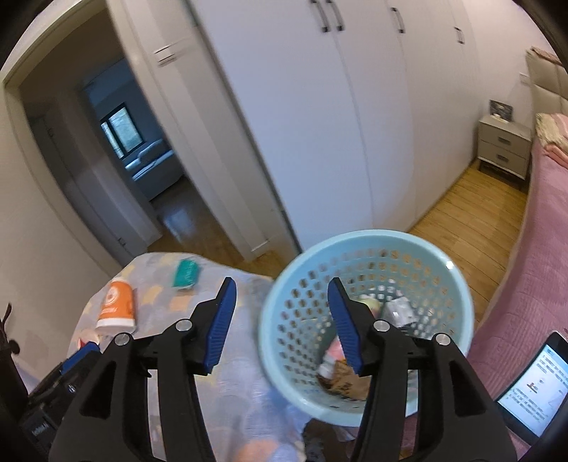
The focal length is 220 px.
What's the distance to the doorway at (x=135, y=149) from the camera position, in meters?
4.04 metres.
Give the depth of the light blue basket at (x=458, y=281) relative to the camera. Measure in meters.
0.20 metres.
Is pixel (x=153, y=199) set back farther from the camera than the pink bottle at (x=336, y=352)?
Yes.
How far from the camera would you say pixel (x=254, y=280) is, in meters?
0.37 metres.
